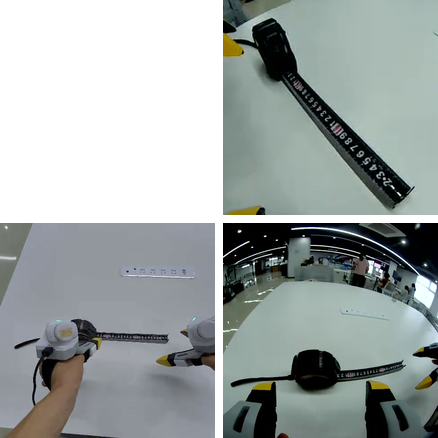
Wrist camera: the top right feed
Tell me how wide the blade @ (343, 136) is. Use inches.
1.0 inches

